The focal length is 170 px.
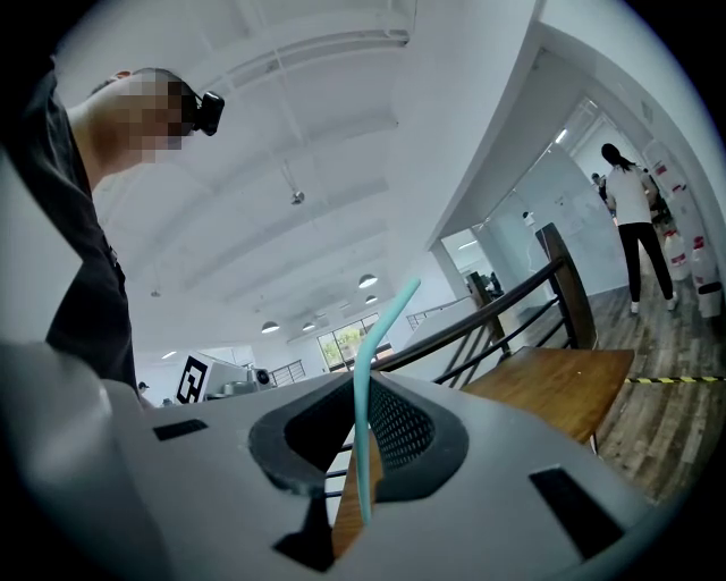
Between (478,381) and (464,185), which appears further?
(464,185)

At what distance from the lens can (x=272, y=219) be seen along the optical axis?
9.925 ft

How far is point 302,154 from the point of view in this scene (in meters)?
2.071

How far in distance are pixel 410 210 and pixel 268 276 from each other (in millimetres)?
4108

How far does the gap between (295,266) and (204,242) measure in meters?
2.468

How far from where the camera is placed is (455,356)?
7.279ft

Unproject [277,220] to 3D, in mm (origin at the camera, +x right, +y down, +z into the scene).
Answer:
(-1647, -1363, 3099)

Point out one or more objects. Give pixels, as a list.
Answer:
- straw [362, 371]

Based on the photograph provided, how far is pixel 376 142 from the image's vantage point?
7.455 feet

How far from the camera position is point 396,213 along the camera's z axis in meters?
3.790

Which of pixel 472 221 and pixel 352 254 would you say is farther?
pixel 352 254

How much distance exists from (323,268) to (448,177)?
14.531ft

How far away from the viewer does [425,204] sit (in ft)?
8.116

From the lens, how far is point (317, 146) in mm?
2038

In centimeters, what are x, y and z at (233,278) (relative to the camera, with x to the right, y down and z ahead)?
(-343.8, -28.1, 403.1)

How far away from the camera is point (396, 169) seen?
2.759 metres

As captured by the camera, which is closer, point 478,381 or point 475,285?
point 478,381

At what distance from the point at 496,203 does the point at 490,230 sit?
730 mm
